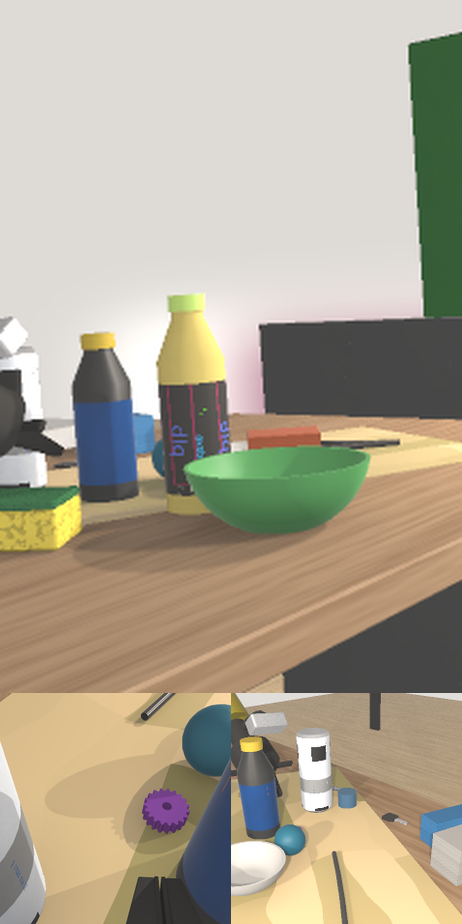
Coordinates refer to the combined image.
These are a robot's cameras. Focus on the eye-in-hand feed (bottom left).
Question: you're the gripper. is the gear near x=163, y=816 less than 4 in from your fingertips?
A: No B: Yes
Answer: B

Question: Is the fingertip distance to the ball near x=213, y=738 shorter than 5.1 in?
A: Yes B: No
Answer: A

